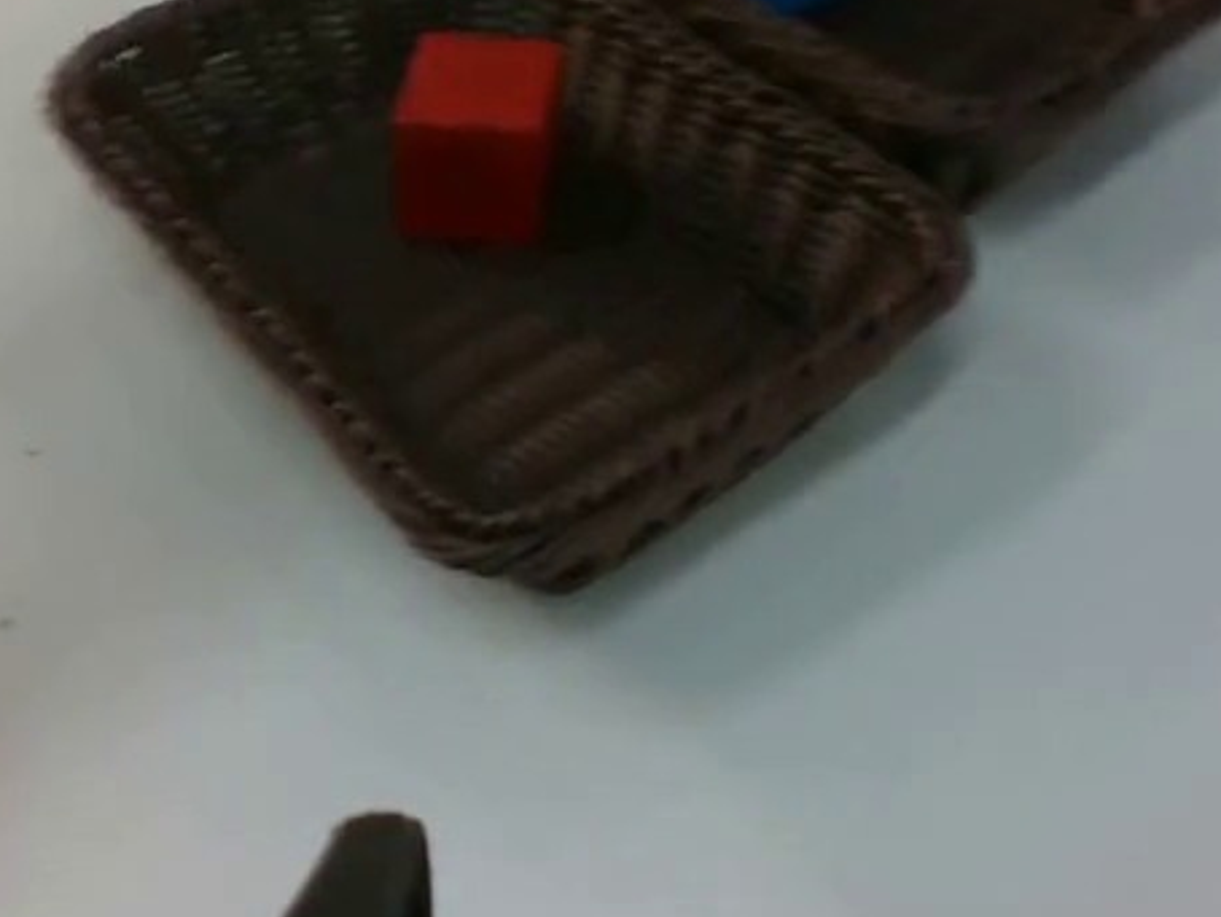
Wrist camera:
40 millimeters of clearance, enough for the red cube? Return a boolean.
False
